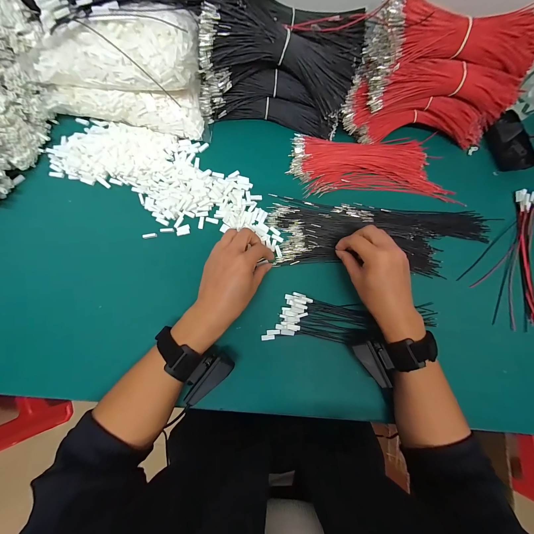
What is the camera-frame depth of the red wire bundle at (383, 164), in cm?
39.5
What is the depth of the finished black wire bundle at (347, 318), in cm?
35.2
